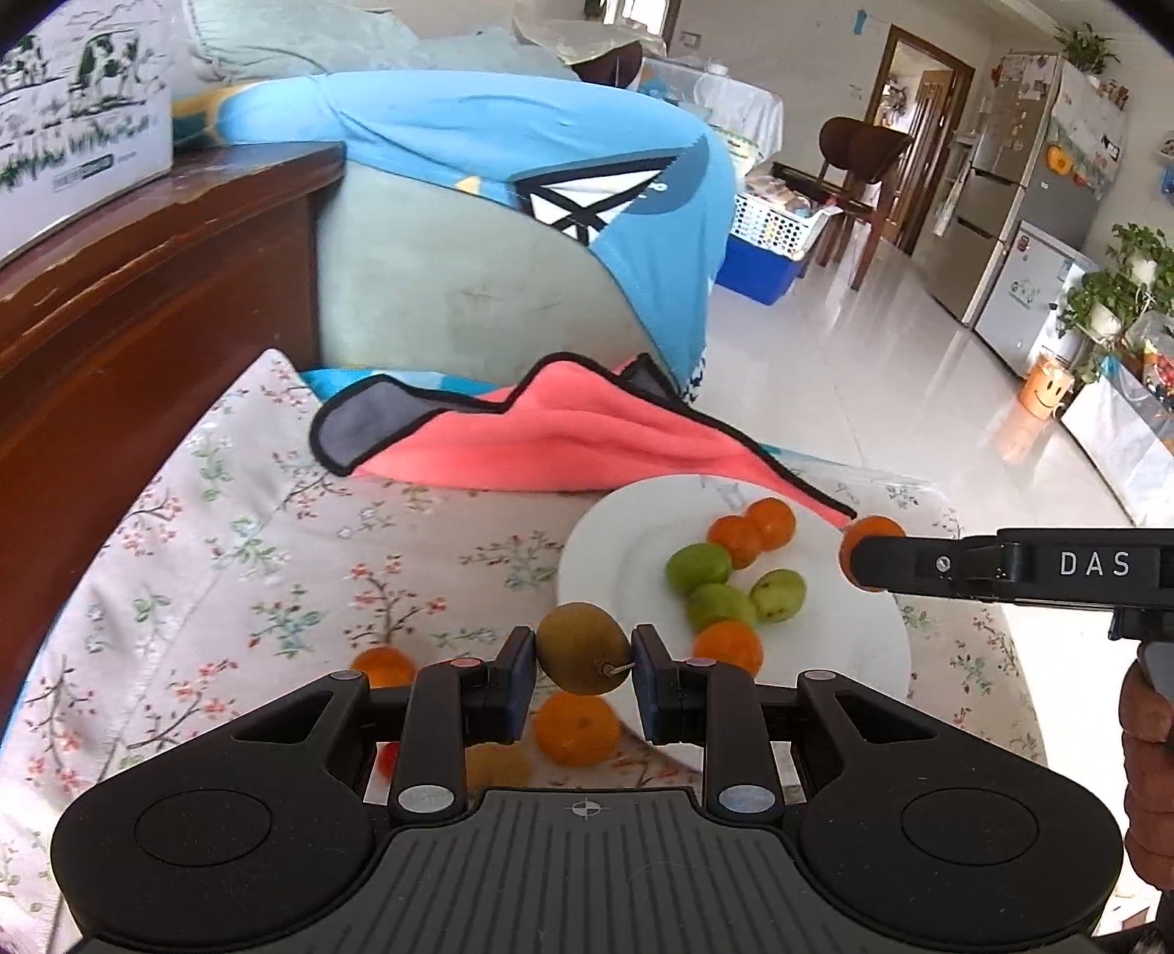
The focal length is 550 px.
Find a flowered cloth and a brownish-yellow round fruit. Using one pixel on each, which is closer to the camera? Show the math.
Flowered cloth: pixel (250, 571), depth ≈ 25.0 cm
Brownish-yellow round fruit: pixel (580, 647), depth ≈ 14.2 cm
Compare the depths: 14.2 < 25.0
Closer: brownish-yellow round fruit
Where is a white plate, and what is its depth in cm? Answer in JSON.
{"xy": [850, 630], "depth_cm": 28.7}
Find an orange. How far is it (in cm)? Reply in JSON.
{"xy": [731, 641], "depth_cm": 24.0}
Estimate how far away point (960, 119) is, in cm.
275.4
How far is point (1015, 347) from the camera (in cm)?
195.3
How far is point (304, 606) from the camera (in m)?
0.24
